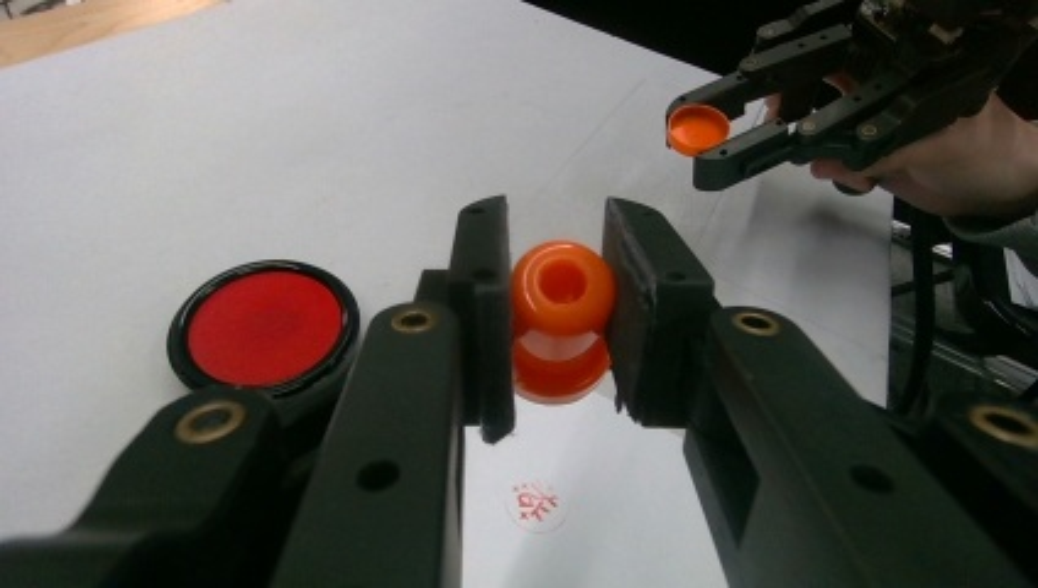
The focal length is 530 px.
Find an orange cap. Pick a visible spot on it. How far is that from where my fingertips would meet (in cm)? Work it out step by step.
Where the fingertips would meet: pixel (542, 271), depth ~ 10.8 cm
Orange cap: pixel (696, 123), depth ~ 24.1 cm
Ahead = object depth - fingertip depth = 24.1 - 10.8 = 13.3 cm
Right of the fingertips ~ 7.6 cm
Down from the fingertips ~ -7.3 cm
Distance = sqrt(ahead**2 + right**2 + down**2) = sqrt(13.3**2 + 7.6**2 + (-7.3)**2) = 17.0 cm
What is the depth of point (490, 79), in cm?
38.4
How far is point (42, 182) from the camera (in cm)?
24.9
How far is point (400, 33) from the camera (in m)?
0.408
